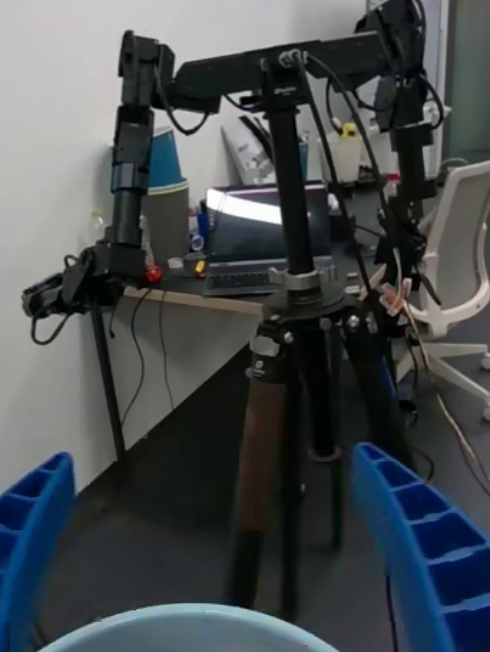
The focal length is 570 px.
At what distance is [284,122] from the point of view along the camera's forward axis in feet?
1.989

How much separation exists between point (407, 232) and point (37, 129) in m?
1.108

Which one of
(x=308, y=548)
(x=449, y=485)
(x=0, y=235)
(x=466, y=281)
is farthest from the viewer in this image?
(x=466, y=281)

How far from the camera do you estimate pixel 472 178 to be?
181.9 centimetres

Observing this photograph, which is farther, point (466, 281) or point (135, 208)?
point (466, 281)

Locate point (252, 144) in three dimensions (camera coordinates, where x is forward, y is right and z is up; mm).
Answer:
(2318, 32, 756)

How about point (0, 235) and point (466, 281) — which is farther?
point (466, 281)

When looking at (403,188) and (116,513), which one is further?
(116,513)

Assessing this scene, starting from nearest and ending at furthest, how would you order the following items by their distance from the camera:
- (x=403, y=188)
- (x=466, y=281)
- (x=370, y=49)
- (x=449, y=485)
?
(x=370, y=49)
(x=403, y=188)
(x=449, y=485)
(x=466, y=281)

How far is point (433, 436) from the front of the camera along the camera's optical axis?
2.073 m

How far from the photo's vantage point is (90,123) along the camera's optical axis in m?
1.584

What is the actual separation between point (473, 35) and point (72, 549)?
6.470 m

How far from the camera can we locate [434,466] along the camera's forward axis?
1.924 m

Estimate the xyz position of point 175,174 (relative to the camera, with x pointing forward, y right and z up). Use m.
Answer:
(1.672, -0.209, 0.458)

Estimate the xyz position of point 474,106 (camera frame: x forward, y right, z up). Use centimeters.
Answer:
(618.6, 251.2, 240.2)

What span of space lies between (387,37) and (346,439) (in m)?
1.680

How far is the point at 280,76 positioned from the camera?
56.4 centimetres

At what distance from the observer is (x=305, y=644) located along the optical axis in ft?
0.662

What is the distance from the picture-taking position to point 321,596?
57.91 inches

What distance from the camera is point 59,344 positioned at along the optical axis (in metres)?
1.595

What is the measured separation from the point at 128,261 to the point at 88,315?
45.98 inches

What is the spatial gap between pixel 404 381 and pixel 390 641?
1228mm

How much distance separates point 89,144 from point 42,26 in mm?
327
